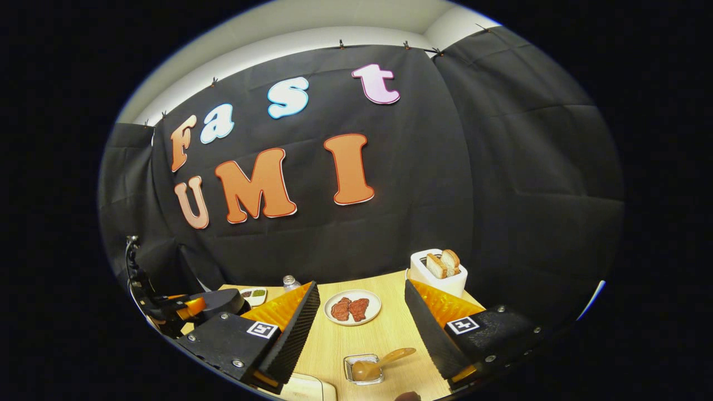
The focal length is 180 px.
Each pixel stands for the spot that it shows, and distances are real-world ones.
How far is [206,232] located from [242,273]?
31.0 cm

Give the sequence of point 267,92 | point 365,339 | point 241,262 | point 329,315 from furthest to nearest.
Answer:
point 241,262 → point 267,92 → point 329,315 → point 365,339

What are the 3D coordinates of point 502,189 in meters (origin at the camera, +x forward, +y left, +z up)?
(0.548, -0.589, 0.071)

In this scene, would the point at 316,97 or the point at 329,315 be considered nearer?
the point at 329,315

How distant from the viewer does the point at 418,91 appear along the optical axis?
624 mm

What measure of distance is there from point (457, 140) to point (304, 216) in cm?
77.2

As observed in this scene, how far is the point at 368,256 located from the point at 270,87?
0.98 metres

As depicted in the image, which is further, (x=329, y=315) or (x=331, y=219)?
(x=331, y=219)

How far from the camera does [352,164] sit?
0.67m

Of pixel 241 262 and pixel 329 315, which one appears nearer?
pixel 329 315

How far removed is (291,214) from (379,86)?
72.5 centimetres

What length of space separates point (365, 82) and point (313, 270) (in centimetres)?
97.7

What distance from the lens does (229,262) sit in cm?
70.2

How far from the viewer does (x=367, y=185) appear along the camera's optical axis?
69.2cm

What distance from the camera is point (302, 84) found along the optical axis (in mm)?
575

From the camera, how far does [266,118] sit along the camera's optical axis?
1.930ft

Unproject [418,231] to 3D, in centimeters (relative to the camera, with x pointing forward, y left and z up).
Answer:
(75.2, -26.5, -13.6)

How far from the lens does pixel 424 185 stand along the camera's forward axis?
71.1cm

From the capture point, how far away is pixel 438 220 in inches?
29.45

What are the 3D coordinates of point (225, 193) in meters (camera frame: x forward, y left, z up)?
(0.620, 0.584, 0.057)

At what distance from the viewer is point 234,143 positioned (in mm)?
587

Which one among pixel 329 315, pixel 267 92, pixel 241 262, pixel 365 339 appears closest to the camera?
pixel 365 339

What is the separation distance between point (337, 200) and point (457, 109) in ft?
2.53
